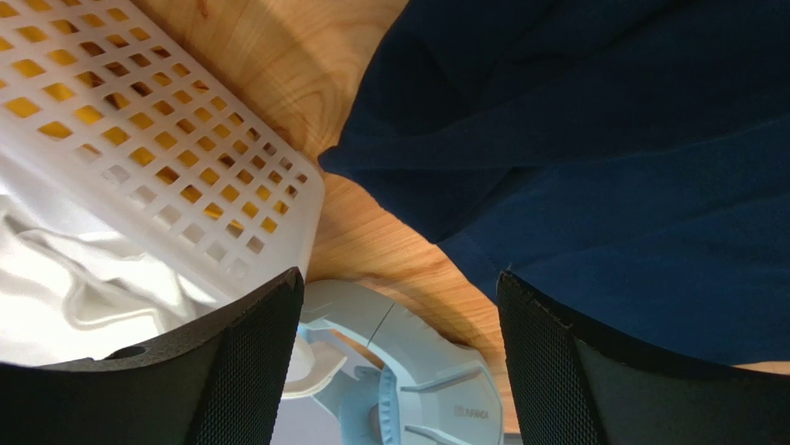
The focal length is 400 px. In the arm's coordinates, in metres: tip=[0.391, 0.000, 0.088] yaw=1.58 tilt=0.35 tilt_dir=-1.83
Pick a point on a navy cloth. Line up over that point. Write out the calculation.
Navy cloth: at (602, 139)
Where the gripper would land: (445, 174)
Gap right in the image ≈ 0.061 m
Gap up in the image ≈ 0.031 m
Image right, in the arm's axes = (cos(yaw), sin(yaw)) = (cos(1.58), sin(1.58)) = (-0.009, 1.000)
Image up, in the arm's axes = (-sin(yaw), cos(yaw)) = (-1.000, -0.009)
Move = gap right × image right + gap up × image up = 0.061 × (-0.009, 1.000) + 0.031 × (-1.000, -0.009) = (-0.032, 0.061) m
New position = tip + move = (0.391, 0.000) + (-0.032, 0.061) = (0.359, 0.061) m
Length of the move = √((-0.032)² + 0.061²) = 0.069 m
Lined up before the move (within 0.02 m)? 0.069 ≥ 0.02, so no
